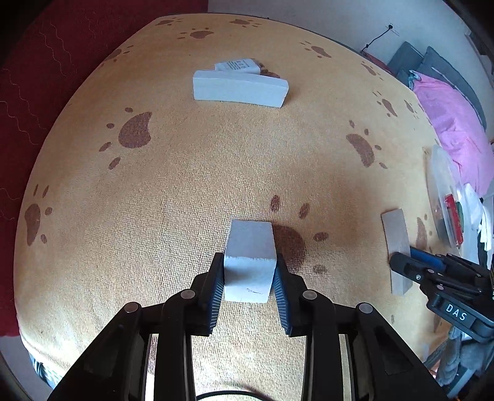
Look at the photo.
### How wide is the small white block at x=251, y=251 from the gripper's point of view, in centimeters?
I'd say 2.9 cm.

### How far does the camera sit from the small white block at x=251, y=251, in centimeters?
It's 10.7 cm away.

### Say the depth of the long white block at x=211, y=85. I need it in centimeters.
Close to 14.9 cm.

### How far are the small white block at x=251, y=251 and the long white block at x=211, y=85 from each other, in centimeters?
15.0 cm or so.

